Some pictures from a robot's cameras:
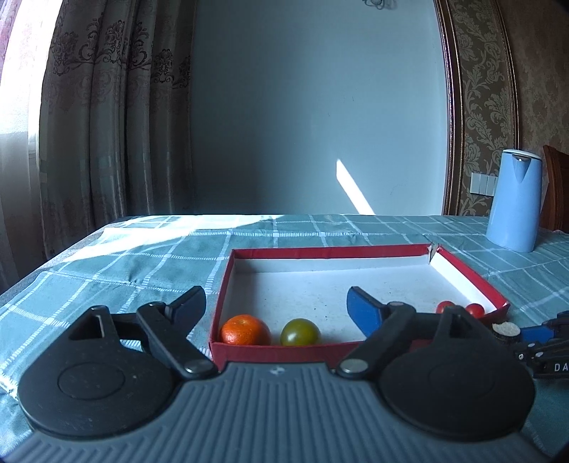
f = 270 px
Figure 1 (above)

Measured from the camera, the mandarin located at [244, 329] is 0.20 m away.
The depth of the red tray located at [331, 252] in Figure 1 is 0.37 m.
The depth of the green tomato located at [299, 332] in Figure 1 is 0.20 m.
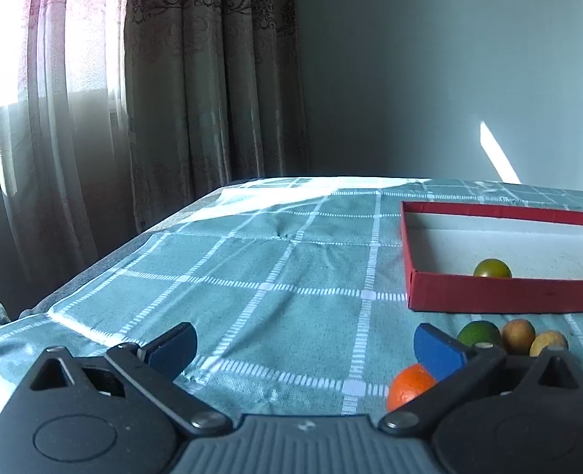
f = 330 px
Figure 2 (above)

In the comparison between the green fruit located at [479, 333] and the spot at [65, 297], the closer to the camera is the green fruit located at [479, 333].
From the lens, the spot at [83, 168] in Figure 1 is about 0.68 m away.
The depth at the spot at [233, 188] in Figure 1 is 1.28 m.
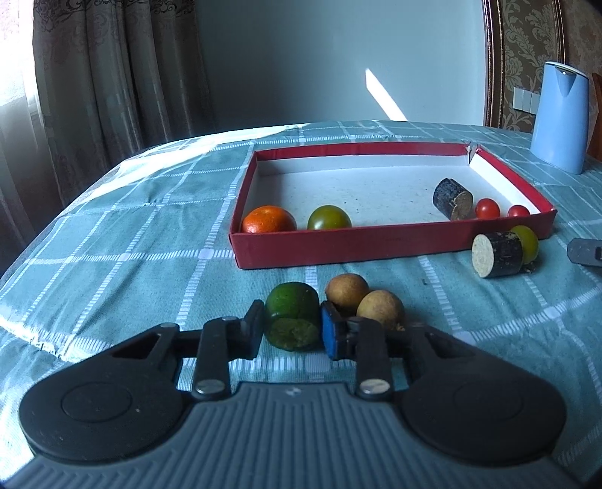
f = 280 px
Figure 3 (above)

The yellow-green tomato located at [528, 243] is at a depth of 0.16 m.
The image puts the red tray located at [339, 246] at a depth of 0.20 m.
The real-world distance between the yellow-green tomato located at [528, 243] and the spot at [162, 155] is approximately 0.63 m.
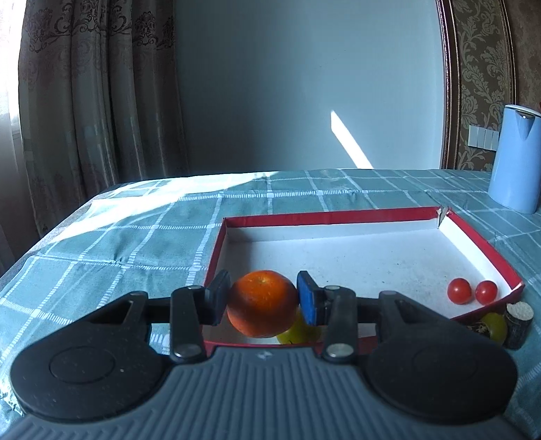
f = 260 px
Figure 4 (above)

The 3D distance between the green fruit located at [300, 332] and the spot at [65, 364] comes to 0.14 m.
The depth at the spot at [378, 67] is 0.89 m.
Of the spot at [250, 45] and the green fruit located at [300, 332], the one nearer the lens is the green fruit located at [300, 332].
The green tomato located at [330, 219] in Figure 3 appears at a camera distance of 0.21 m.
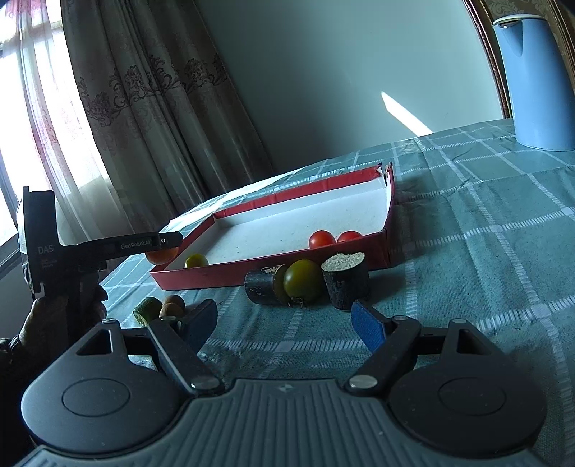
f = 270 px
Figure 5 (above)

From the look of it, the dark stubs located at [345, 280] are 0.19 m from the camera.
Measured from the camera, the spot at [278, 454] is 0.04 m away.
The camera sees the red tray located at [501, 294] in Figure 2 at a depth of 0.21 m.
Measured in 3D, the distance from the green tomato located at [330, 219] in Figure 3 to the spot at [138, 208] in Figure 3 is 0.25 m.
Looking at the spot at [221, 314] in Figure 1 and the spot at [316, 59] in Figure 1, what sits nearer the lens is the spot at [221, 314] in Figure 1.
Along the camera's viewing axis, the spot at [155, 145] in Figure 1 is 1.07 m out.
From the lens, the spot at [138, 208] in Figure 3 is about 0.32 m away.
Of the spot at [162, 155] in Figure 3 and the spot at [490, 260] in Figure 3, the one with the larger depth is the spot at [162, 155] in Figure 3.
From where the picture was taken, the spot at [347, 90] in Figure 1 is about 1.04 m away.
